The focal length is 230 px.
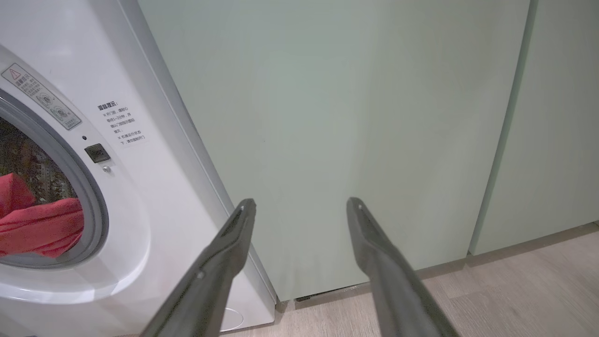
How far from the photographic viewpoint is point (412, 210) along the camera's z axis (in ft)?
1.313

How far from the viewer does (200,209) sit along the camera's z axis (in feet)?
1.088

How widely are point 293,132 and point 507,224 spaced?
0.483 metres

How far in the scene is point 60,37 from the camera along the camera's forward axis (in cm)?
20.5

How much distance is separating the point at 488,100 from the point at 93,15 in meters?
0.467

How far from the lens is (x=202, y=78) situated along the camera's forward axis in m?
0.253

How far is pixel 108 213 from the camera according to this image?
0.345 meters

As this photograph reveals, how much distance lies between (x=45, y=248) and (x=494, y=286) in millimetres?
888

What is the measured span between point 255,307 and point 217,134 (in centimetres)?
38.2

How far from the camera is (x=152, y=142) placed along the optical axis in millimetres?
271

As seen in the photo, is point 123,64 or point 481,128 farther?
point 481,128

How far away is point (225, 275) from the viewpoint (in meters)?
0.073

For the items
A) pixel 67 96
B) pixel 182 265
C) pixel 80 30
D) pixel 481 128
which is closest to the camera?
pixel 80 30

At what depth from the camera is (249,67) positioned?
0.827ft

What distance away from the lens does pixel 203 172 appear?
1.048ft

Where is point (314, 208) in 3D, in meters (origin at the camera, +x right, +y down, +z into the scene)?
(0.023, 0.033, 0.371)

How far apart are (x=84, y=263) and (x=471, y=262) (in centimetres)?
85.2

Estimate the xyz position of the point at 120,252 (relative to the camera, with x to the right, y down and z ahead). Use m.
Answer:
(-0.312, 0.112, 0.389)

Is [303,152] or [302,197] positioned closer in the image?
[303,152]

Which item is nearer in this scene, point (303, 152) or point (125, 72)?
point (125, 72)

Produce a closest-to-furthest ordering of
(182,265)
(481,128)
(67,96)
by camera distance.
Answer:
(67,96) → (481,128) → (182,265)

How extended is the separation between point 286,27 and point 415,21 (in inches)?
5.62

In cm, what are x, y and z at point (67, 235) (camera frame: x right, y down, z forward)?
(-37.8, 7.6, 35.6)
